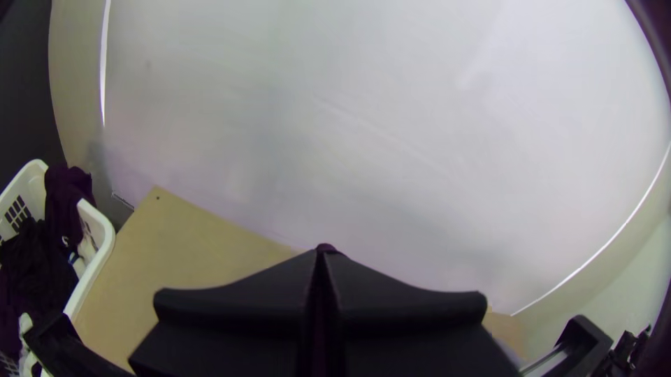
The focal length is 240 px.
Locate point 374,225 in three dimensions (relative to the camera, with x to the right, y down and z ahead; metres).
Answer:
(0.129, 0.076, 0.545)

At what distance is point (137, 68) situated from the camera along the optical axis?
381 mm

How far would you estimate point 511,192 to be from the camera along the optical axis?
1.389 feet

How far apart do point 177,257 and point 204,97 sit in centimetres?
30.7

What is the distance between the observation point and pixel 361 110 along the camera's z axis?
389 millimetres

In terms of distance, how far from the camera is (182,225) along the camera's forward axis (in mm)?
383

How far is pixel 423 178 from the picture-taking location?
448mm

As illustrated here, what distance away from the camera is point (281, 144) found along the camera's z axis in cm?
45.5

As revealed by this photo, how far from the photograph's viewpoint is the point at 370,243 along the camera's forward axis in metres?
0.584

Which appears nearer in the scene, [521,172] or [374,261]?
[521,172]

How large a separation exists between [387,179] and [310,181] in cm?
15.6

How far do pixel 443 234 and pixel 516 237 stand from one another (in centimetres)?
24.8

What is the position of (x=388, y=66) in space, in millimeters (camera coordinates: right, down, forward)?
(111, -200, 333)

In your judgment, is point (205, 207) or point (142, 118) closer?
point (142, 118)

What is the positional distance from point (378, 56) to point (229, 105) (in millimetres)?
284

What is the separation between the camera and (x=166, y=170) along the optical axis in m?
0.552

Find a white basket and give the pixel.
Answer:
[98, 262]

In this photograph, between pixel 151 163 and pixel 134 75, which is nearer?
pixel 134 75
